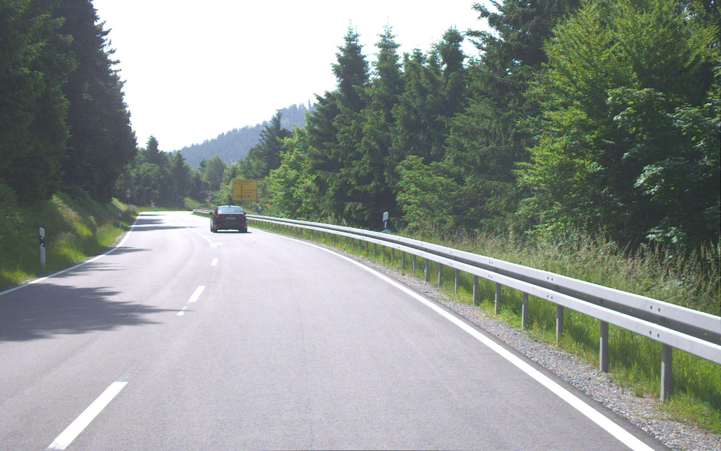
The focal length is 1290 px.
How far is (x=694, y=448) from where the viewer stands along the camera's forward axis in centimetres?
816

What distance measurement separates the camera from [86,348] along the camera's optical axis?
13.6 meters

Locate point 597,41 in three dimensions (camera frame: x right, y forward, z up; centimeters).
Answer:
(592, 3184, 440)

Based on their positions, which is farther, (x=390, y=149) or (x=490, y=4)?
(x=390, y=149)

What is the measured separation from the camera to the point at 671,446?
26.7 ft

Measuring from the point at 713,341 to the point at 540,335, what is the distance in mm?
5968

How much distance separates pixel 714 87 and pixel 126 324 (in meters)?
20.3

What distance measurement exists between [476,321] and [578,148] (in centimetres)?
1652

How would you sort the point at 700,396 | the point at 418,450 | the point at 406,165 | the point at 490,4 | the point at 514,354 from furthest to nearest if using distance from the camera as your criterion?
the point at 406,165, the point at 490,4, the point at 514,354, the point at 700,396, the point at 418,450

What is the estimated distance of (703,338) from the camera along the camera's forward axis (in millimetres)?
9171

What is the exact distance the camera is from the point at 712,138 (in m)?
29.5

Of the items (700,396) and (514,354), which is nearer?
(700,396)

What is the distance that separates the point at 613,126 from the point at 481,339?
19334 mm

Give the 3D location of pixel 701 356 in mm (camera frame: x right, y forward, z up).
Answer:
(2394, 8965, -935)

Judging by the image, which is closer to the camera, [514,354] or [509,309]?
[514,354]

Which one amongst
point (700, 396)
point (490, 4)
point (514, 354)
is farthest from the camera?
point (490, 4)

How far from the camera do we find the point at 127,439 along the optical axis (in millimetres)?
8418

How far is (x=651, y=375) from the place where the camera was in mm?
10755

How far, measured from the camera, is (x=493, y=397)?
1012 centimetres

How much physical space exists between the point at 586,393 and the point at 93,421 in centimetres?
396

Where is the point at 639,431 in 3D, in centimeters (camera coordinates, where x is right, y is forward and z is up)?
(190, 871, -141)

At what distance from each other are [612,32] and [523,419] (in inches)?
1018

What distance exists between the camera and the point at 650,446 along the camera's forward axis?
809 cm
